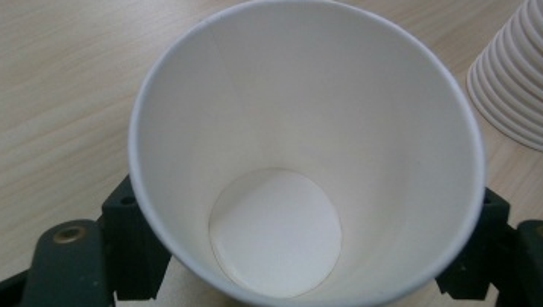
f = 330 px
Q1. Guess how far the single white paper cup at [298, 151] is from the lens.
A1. Maybe 11.7 cm.

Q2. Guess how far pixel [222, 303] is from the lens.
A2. Maybe 12.0 cm.

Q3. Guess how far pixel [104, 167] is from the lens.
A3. Maybe 14.1 cm.

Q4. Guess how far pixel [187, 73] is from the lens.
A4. Maybe 7.6 cm.

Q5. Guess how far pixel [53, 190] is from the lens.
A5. Maybe 13.4 cm.

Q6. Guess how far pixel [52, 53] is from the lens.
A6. Maybe 17.1 cm.

